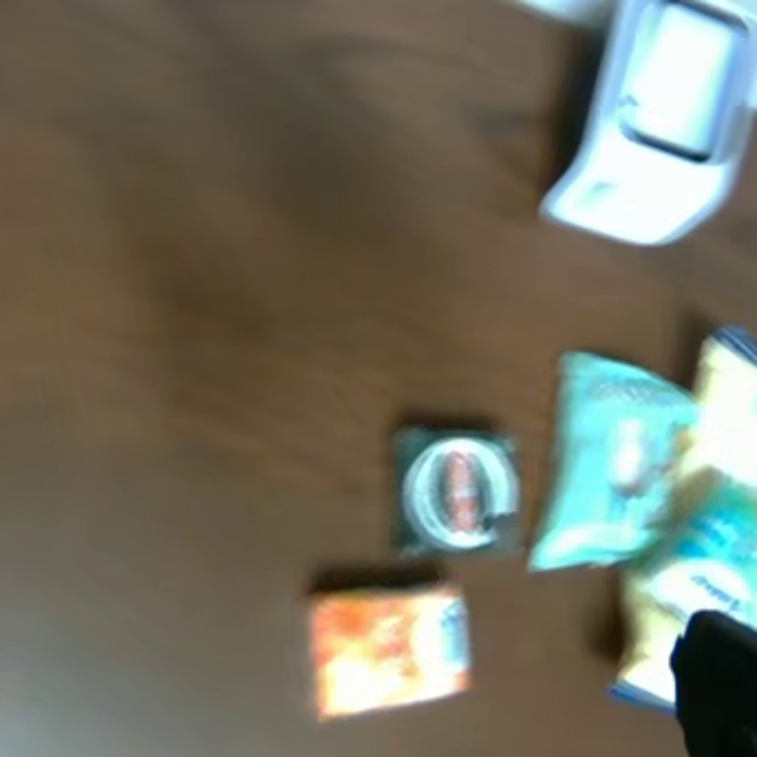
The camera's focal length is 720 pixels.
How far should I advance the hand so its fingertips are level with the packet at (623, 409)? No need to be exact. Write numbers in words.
eleven inches
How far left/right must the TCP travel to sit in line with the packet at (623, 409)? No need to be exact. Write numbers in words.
seven inches right
